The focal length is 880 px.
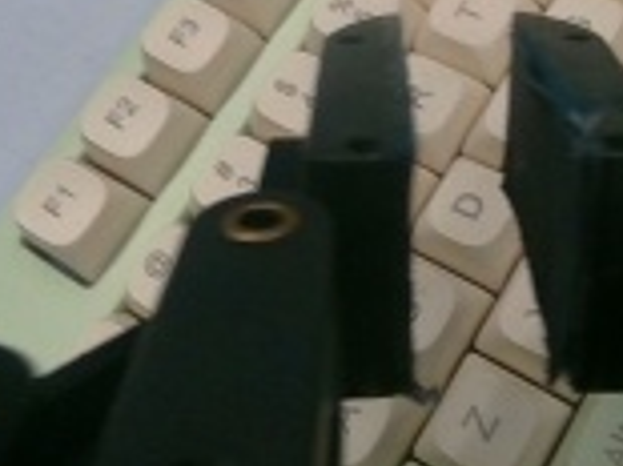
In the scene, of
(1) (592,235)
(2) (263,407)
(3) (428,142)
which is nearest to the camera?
(2) (263,407)

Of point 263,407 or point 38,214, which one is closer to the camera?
point 263,407

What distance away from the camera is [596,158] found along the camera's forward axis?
0.08 meters

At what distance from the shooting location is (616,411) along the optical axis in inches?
4.73

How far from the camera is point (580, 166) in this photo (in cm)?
7.9

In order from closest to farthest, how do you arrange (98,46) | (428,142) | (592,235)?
(592,235) < (428,142) < (98,46)

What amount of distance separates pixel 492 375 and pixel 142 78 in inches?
3.50

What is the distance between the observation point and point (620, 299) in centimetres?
8.4

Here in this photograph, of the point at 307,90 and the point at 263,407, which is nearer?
the point at 263,407

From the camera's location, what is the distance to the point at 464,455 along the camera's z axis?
12.5 cm

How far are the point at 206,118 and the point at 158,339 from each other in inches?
4.15

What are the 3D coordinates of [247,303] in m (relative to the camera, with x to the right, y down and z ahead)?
(-0.005, 0.005, 0.070)

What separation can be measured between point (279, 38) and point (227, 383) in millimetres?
116

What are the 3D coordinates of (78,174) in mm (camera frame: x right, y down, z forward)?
(-41, -11, 160)

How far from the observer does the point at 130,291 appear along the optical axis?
0.15 meters

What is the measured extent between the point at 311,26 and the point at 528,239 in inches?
2.93

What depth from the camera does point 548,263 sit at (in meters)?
0.09

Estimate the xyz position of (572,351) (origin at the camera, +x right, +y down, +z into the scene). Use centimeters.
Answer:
(2.6, 1.2, 8.7)

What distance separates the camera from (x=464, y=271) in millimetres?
137

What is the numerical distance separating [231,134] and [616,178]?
9.5 cm

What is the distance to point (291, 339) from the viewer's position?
0.217 ft

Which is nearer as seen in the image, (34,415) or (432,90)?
(34,415)
